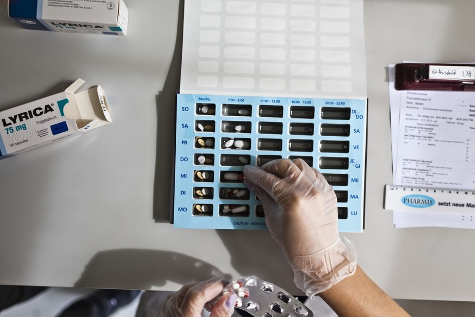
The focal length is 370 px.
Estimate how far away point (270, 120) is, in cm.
42.7
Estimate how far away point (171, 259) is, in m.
0.433
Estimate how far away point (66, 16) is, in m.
0.405
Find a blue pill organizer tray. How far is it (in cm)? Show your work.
Pixel: (258, 145)
Edge pixels: (175, 164), (364, 143)
Apparent size = sqrt((364 - 175)^2 + (164 - 143)^2) = 190 px
Actual size ≈ 21.9 cm
Distance from the camera = focal length * actual size / apparent size = 370 * 21.9 / 190 = 42.6 cm
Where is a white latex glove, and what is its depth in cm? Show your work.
Pixel: (303, 221)
Edge pixels: (272, 162), (334, 284)
Apparent size = sqrt((334 - 272)^2 + (284 - 162)^2) = 137 px
Actual size ≈ 14.2 cm
Distance from the camera = focal length * actual size / apparent size = 370 * 14.2 / 137 = 38.4 cm
